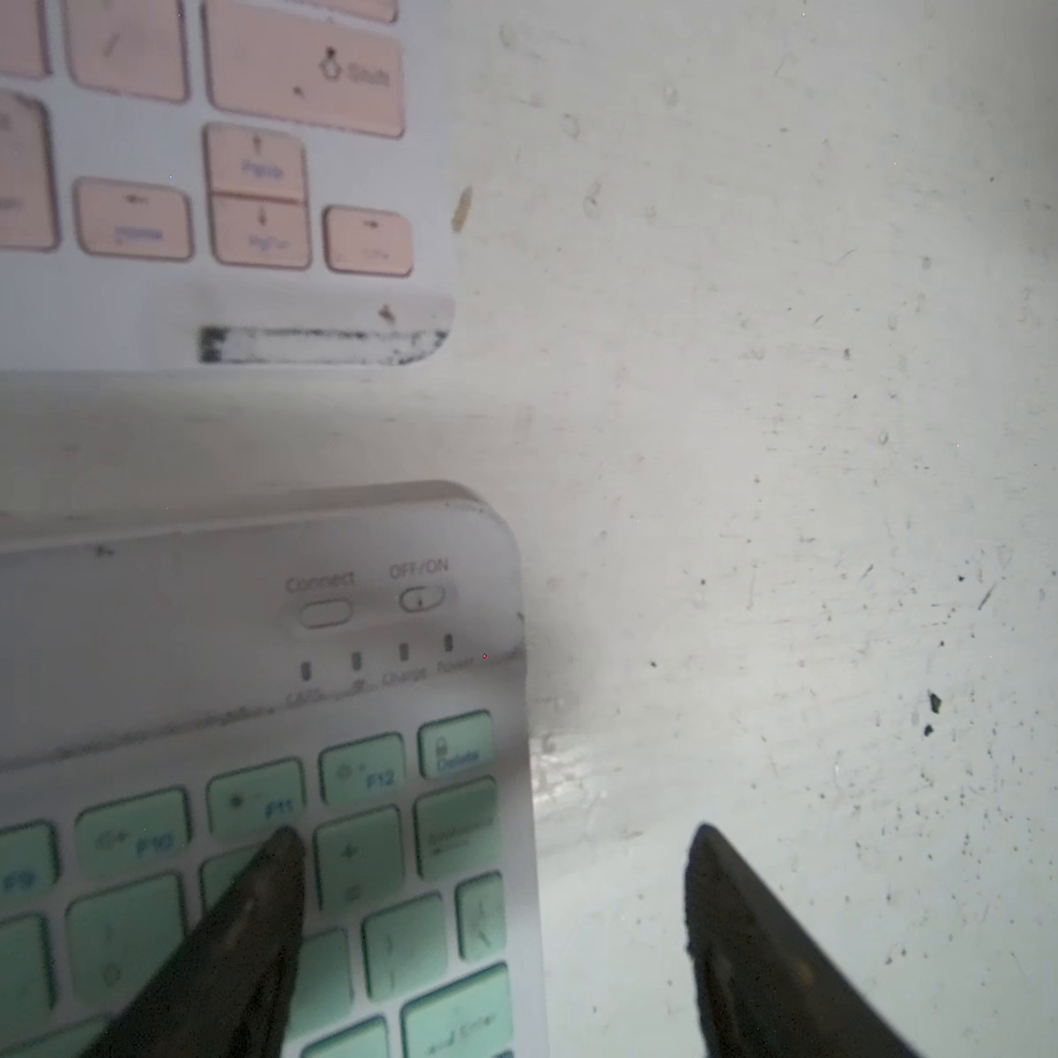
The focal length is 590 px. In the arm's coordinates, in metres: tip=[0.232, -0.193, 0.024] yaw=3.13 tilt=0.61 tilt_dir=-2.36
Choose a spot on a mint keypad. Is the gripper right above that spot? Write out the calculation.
Mint keypad: pixel (16, 897)
Spot straight below the gripper: (476, 836)
Error right in the picture ≈ -0.063 m
Error up in the picture ≈ 0.007 m (measured in the arm's xy plane; from this camera angle, the point appears below the landing spot)
Picture right, in the arm's axes = (cos(yaw), sin(yaw)) = (cos(3.13), sin(3.13)) = (-1.000, 0.012)
Picture up, in the arm's axes = (-sin(yaw), cos(yaw)) = (-0.012, -1.000)
Move = error right × picture right + error up × picture up = -0.063 × (-1.000, 0.012) + 0.007 × (-0.012, -1.000) = (0.063, -0.008) m
Goal = tip + move = (0.232, -0.193) + (0.063, -0.008) = (0.295, -0.201) m
Length of the move = √(0.063² + (-0.008)²) = 0.064 m
Lined up (within 0.02 m)? 0.064 ≥ 0.02, so no
